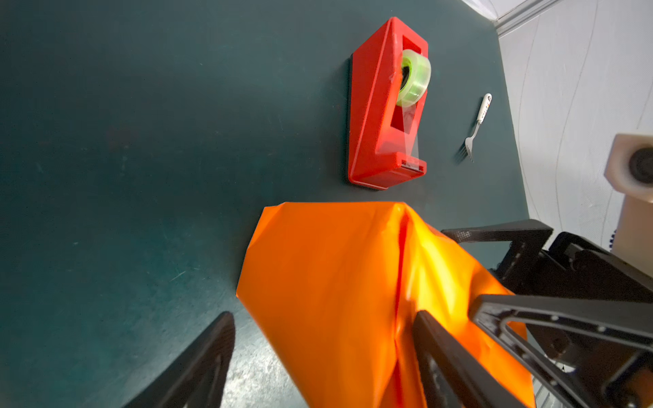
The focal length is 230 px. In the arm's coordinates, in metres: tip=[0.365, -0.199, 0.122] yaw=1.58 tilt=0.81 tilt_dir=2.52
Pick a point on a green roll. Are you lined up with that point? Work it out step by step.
Green roll: pixel (416, 65)
Where the gripper would land if lowered straight down: (246, 283)
Gap right in the picture ~ 0.125 m
Gap up in the picture ~ 0.183 m
Picture right, in the arm's axes = (cos(yaw), sin(yaw)) = (cos(1.58), sin(1.58)) = (-0.009, 1.000)
Picture up, in the arm's axes = (-sin(yaw), cos(yaw)) = (-1.000, -0.009)
Move = gap right * picture right + gap up * picture up = 0.125 * (-0.009, 1.000) + 0.183 * (-1.000, -0.009) = (-0.184, 0.123) m
Target = tip + move = (0.365, -0.199) + (-0.184, 0.123) = (0.181, -0.076) m
Distance to move = sqrt((-0.184)**2 + 0.123**2) = 0.221 m
Lined up (within 0.02 m)? 0.221 >= 0.02, so no
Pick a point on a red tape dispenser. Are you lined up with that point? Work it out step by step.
Red tape dispenser: pixel (391, 65)
Where the gripper would land if lowered straight down: (246, 283)
Gap right in the picture ~ 0.111 m
Gap up in the picture ~ 0.188 m
Picture right, in the arm's axes = (cos(yaw), sin(yaw)) = (cos(1.58), sin(1.58)) = (-0.009, 1.000)
Picture up, in the arm's axes = (-sin(yaw), cos(yaw)) = (-1.000, -0.009)
Move = gap right * picture right + gap up * picture up = 0.111 * (-0.009, 1.000) + 0.188 * (-1.000, -0.009) = (-0.189, 0.109) m
Target = tip + move = (0.365, -0.199) + (-0.189, 0.109) = (0.176, -0.090) m
Distance to move = sqrt((-0.189)**2 + 0.109**2) = 0.218 m
Lined up (within 0.02 m)? 0.218 >= 0.02, so no
